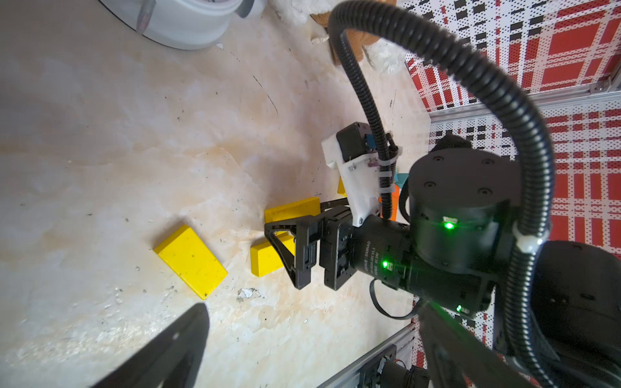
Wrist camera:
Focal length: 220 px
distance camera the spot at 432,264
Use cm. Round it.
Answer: Roughly 15 cm from the viewpoint.
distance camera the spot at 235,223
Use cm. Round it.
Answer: Roughly 23 cm from the viewpoint.
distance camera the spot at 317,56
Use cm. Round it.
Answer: Roughly 32 cm from the viewpoint.
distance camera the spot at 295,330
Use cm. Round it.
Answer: Roughly 31 cm from the viewpoint.
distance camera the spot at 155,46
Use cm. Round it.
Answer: Roughly 17 cm from the viewpoint.
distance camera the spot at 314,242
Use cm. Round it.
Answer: Roughly 20 cm from the viewpoint.
